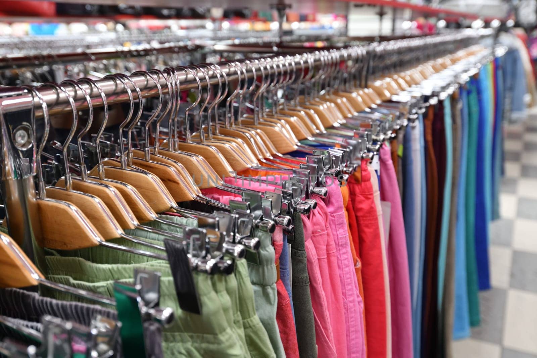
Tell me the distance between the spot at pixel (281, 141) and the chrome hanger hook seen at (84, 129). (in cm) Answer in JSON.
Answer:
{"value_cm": 33.0}
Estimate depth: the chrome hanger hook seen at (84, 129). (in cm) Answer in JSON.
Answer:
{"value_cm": 72.2}
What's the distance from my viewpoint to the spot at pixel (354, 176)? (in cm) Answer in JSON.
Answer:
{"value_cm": 92.6}
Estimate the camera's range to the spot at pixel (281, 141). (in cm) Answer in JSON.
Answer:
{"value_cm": 97.4}
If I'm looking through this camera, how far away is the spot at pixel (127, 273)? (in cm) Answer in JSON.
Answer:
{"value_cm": 64.6}
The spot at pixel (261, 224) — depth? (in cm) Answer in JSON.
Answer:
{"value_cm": 67.6}
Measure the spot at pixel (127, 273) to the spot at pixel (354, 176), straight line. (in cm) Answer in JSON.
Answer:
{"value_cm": 38.8}
